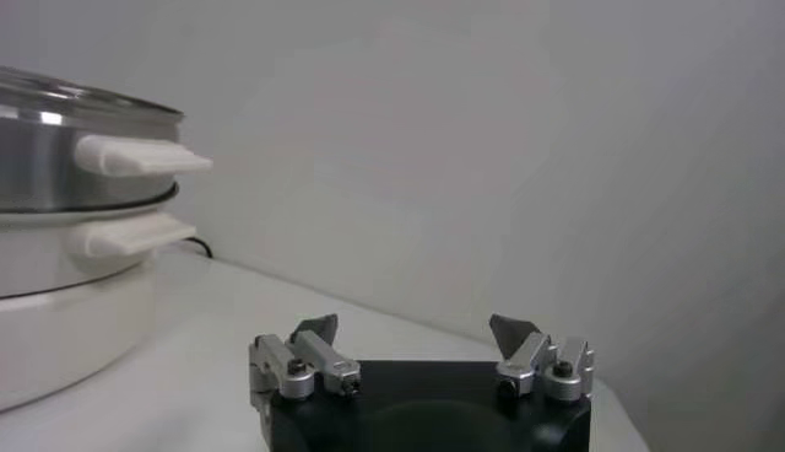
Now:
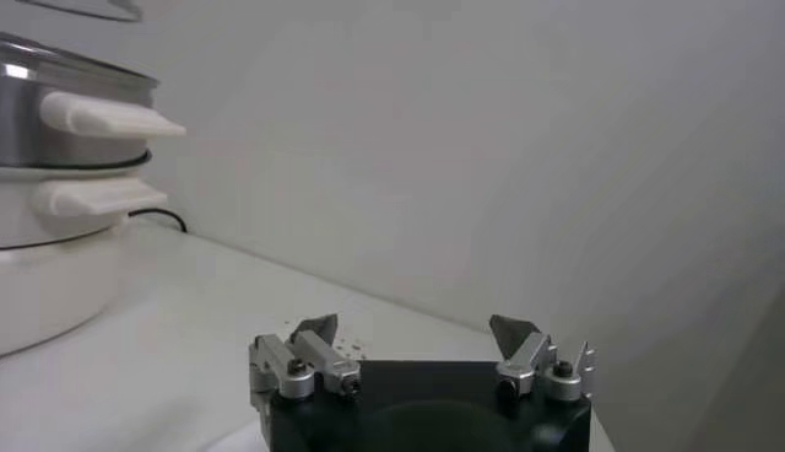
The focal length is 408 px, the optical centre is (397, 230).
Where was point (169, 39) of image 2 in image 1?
[191, 69]
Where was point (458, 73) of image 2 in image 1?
[479, 88]
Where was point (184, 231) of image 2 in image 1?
[210, 257]
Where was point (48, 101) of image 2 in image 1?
[81, 145]
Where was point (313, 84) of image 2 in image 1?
[333, 106]
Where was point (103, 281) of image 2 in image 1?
[135, 317]
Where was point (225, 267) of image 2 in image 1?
[251, 293]
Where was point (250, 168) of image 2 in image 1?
[273, 193]
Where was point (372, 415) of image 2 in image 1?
on the gripper
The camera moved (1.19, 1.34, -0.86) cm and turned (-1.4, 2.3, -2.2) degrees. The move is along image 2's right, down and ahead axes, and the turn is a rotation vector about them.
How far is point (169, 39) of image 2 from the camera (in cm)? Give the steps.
Same point in image 1: (191, 69)
Lens distortion: small
Without the rotation = (191, 69) rotated by (1.4, -2.3, 2.2) degrees = (175, 45)
Parallax in x = 175 - 169 = 6 px, too small to triangulate
Depth by eye: about 59.1 cm
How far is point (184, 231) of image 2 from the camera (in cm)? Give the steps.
Same point in image 1: (210, 257)
Lens distortion: small
Without the rotation = (210, 257) rotated by (1.4, -2.3, 2.2) degrees = (189, 240)
Parallax in y = 240 - 231 = 9 px, too small to triangulate
Depth by eye: about 63.4 cm
